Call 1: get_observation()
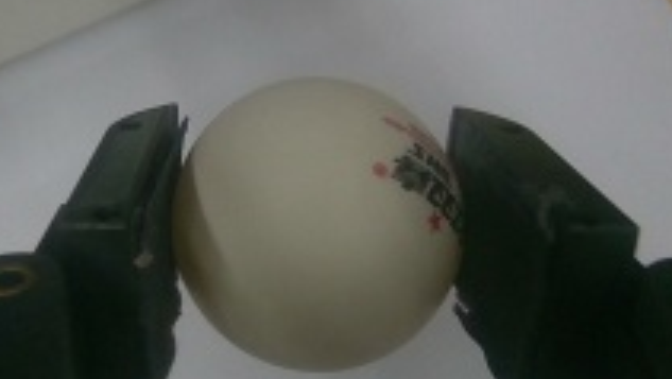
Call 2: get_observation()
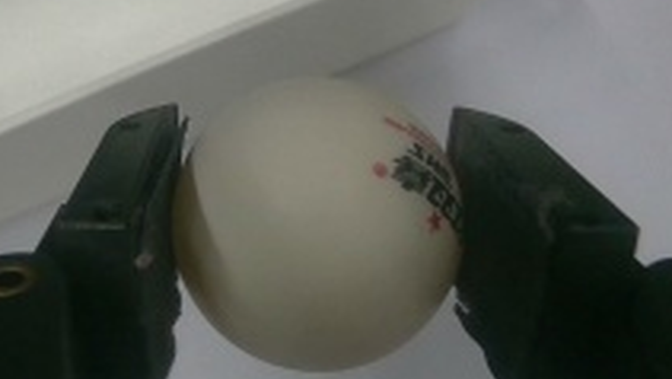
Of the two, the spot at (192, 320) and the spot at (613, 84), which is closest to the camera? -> the spot at (192, 320)
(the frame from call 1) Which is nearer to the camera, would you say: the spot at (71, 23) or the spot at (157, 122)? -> the spot at (157, 122)
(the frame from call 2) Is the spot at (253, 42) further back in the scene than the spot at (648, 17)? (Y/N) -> N
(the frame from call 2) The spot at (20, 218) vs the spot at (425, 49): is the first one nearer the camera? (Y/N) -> Y
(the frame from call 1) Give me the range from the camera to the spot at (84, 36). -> 25.9 centimeters
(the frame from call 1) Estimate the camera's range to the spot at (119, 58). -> 26.1 centimeters
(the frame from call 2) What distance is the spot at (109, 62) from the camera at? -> 26.2 centimeters
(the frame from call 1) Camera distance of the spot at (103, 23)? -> 26.2 centimeters
